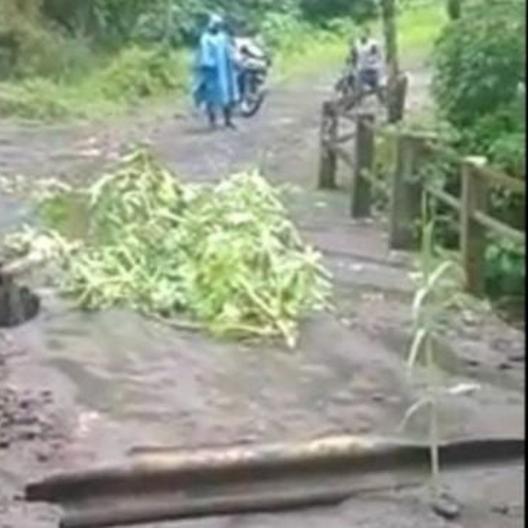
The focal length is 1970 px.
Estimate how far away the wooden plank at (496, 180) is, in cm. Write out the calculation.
Edges: (474, 168), (524, 189)
Physical span ≈ 27.2 cm
Apparent span = √((524 − 474)² + (189 − 168)²) = 54 px
Depth = focal length × physical span / apparent span = 1970 × 27.2 / 54 = 992.3 cm
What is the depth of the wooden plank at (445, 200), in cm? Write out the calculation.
Edges: (425, 185), (462, 209)
Physical span ≈ 25.1 cm
Apparent span = √((462 − 425)² + (209 − 185)²) = 44 px
Depth = focal length × physical span / apparent span = 1970 × 25.1 / 44 = 1123.8 cm
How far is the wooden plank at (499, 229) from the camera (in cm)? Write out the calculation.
Edges: (473, 213), (524, 239)
Physical span ≈ 29.2 cm
Apparent span = √((524 − 473)² + (239 − 213)²) = 57 px
Depth = focal length × physical span / apparent span = 1970 × 29.2 / 57 = 1009.2 cm
